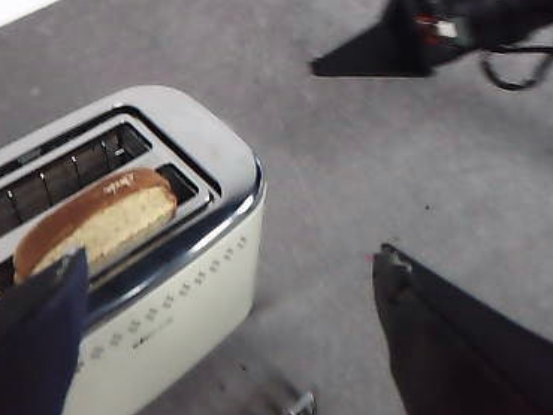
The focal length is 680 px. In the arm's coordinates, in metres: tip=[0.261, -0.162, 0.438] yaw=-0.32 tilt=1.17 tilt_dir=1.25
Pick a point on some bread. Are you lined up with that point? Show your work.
Bread: pixel (97, 223)
Going straight down, the gripper lands: below the picture
Error right in the picture ≈ -0.078 m
Error up in the picture ≈ 0.170 m
Picture right, in the arm's axes = (cos(yaw), sin(yaw)) = (cos(-0.32), sin(-0.32)) = (0.949, -0.315)
Picture up, in the arm's axes = (-sin(yaw), cos(yaw)) = (0.315, 0.949)
Move = error right × picture right + error up × picture up = -0.078 × (0.949, -0.315) + 0.170 × (0.315, 0.949) = (-0.020, 0.186) m
New position = tip + move = (0.261, -0.162) + (-0.020, 0.186) = (0.241, 0.024) m
Length of the move = √((-0.020)² + 0.186²) = 0.187 m
Lined up (within 0.02 m)? 0.187 ≥ 0.02, so no
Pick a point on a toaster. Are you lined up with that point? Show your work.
Toaster: pixel (177, 282)
Going straight down, the gripper lands: below the picture
Error right in the picture ≈ -0.035 m
Error up in the picture ≈ 0.167 m
Picture right, in the arm's axes = (cos(yaw), sin(yaw)) = (cos(-0.32), sin(-0.32)) = (0.949, -0.315)
Picture up, in the arm's axes = (-sin(yaw), cos(yaw)) = (0.315, 0.949)
Move = error right × picture right + error up × picture up = -0.035 × (0.949, -0.315) + 0.167 × (0.315, 0.949) = (0.019, 0.170) m
New position = tip + move = (0.261, -0.162) + (0.019, 0.170) = (0.280, 0.008) m
Length of the move = √(0.019² + 0.170²) = 0.171 m
Lined up (within 0.02 m)? 0.171 ≥ 0.02, so no
